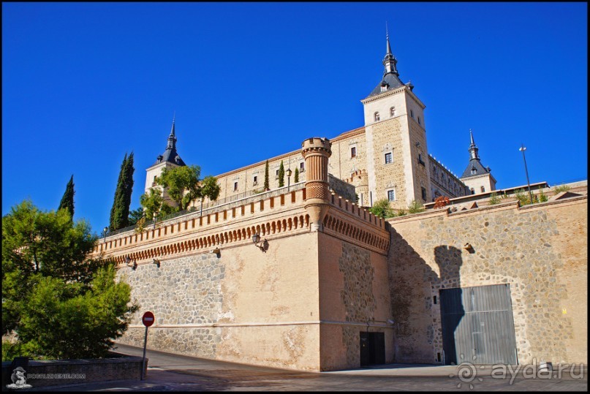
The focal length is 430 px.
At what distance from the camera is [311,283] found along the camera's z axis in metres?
16.6

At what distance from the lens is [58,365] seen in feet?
37.6

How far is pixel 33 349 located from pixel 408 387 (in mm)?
11750

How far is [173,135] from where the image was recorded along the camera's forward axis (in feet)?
222

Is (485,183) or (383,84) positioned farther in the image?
(485,183)

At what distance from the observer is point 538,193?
27.8 m

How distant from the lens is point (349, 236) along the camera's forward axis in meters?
19.2

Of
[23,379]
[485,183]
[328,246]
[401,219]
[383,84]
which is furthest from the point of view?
[485,183]

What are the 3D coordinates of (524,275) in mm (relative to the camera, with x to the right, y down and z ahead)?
(9962, 3395, 18469)

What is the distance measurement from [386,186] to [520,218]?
22.5 meters

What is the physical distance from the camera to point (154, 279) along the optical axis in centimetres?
2264

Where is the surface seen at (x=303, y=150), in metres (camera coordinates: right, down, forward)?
(0.35, -2.05, 18.67)

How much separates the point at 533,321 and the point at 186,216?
21891 millimetres

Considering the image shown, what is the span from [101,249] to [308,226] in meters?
15.0

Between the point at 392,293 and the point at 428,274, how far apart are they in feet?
6.90

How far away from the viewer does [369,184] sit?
42.9 meters

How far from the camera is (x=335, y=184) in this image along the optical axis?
30.0 meters

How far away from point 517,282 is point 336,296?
8.08m

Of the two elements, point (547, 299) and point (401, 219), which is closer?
point (547, 299)

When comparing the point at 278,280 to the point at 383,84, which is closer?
the point at 278,280

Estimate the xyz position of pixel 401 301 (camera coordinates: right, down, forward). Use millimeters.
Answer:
(5351, 5277, 21484)

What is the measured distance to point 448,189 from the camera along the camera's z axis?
2012 inches

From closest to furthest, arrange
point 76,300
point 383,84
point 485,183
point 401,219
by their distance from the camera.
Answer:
point 76,300
point 401,219
point 383,84
point 485,183
